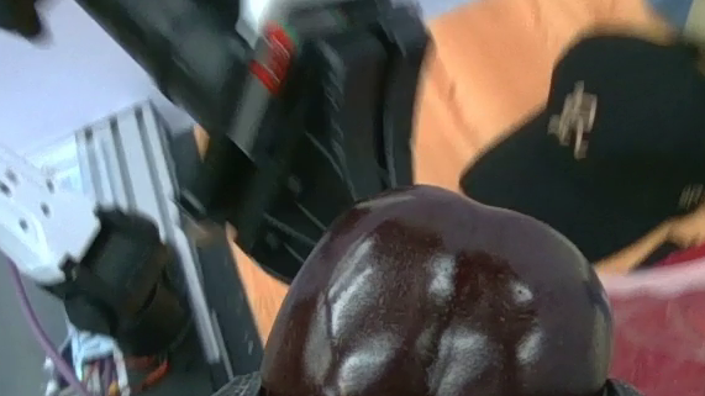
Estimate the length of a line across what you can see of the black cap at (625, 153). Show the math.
Actual size ~ 15.2 cm
Edge pixels: (549, 90), (692, 210)
Apparent size = sqrt((692 - 549)**2 + (210 - 90)**2) = 187 px
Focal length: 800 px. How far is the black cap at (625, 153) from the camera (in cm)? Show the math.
Depth = focal length * actual size / apparent size = 800 * 15.2 / 187 = 65.0 cm
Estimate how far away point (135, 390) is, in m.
0.678
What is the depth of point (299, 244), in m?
0.295
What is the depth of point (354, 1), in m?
0.255
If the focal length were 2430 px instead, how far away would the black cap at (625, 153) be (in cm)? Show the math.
Depth = focal length * actual size / apparent size = 2430 * 15.2 / 187 = 197.5 cm
